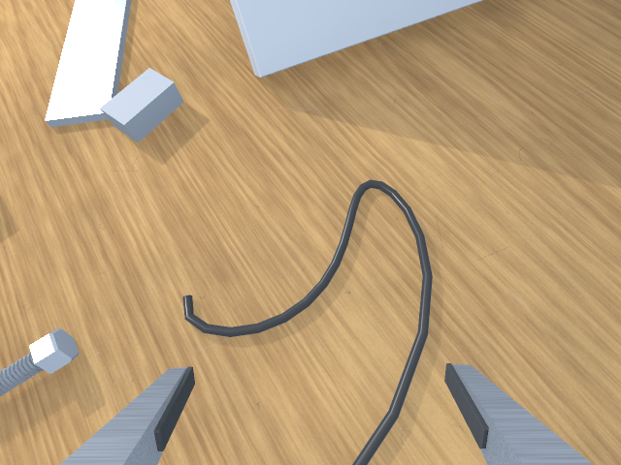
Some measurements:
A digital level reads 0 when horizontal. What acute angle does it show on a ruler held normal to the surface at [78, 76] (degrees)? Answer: 90
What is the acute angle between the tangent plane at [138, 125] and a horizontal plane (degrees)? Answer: 90
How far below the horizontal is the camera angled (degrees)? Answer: 66
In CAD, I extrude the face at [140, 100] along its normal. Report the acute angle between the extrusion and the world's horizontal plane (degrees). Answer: 90
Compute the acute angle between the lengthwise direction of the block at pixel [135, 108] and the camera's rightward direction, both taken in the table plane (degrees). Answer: 53
